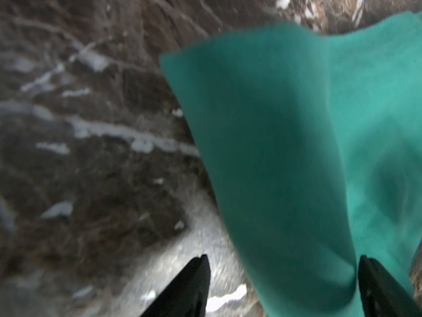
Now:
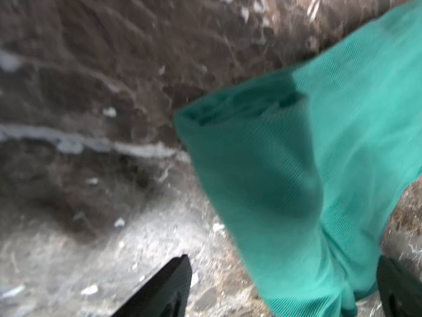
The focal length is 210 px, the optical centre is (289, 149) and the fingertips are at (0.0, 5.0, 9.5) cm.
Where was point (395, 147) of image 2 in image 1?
out of view
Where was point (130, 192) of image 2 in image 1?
[190, 193]
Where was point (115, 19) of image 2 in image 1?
[188, 24]
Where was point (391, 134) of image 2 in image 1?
out of view
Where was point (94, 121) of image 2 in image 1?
[164, 121]
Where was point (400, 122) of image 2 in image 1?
out of view
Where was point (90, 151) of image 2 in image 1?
[158, 151]
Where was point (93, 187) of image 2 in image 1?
[159, 187]
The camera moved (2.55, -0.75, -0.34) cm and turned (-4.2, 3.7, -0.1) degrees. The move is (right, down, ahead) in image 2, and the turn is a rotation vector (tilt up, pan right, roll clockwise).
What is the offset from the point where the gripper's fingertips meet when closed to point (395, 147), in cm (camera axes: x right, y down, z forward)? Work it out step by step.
Match in image 1: out of view, so can't triangulate
Depth ≈ 25.3 cm
Right of the camera = (x − centre x) × depth ÷ focal length = (395 − 289) × 25.3 ÷ 210 = 12.8 cm
Down from the camera = (y − centre y) × depth ÷ focal length = (147 − 149) × 25.3 ÷ 210 = -0.2 cm
From the fingertips = (right, down, depth) − fingertips = (12.8, -0.2, 25.3) − (0.0, 5.0, 9.5) = (12.8, -5.2, 15.8) cm
Between the fingers? no
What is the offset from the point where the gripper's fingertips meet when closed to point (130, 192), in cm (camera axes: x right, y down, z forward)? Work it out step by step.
Match in image 1: (190, 193)
Lens distortion: small
Corrected for the turn = (190, 193) rotated by (4.2, -3.7, 0.1) degrees = (174, 178)
Parallax in x = 174 − 130 = 44 px
Pixels from centre = 174 − 289 = -115 px
Depth = (focal length × move right − pixels from centre × move ahead) ÷ parallax = (210 × 2.55 − (-115) × (-0.34)) ÷ 44 = (535.5 − 39.1) ÷ 44 = 496.4 ÷ 44 = 11.3 cm
Right of the camera ≈ -8.6 cm
Down from the camera ≈ 2.1 cm
From the fingertips = (right, down, depth) − fingertips = (-8.6, 2.1, 11.3) − (0.0, 5.0, 9.5) = (-8.6, -2.9, 1.8) cm
Between the fingers? no
